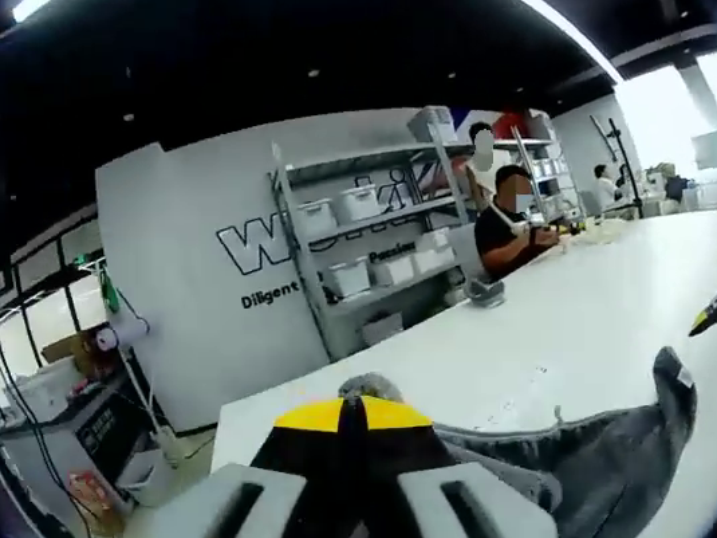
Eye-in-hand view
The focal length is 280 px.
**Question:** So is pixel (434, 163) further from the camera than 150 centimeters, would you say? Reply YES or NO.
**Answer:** YES

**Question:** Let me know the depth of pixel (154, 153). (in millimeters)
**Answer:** About 1944 millimeters

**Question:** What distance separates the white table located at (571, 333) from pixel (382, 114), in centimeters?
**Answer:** About 317.1 centimeters

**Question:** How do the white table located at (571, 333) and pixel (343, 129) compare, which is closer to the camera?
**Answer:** The white table located at (571, 333)

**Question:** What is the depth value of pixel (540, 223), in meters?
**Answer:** About 1.145 meters

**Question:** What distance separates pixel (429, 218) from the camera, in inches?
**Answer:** About 121.0 inches

